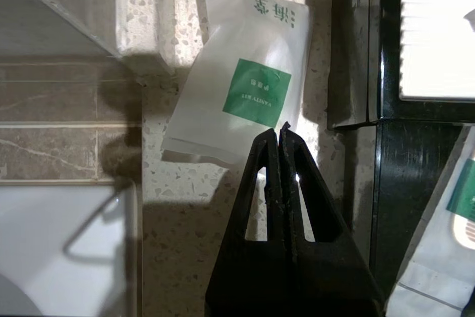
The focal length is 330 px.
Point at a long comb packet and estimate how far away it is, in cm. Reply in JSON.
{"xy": [462, 223], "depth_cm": 16.8}
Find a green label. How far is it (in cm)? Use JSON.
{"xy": [255, 92], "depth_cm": 16.5}
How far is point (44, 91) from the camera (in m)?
0.45
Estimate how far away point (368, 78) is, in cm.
12.7
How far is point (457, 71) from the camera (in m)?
0.12
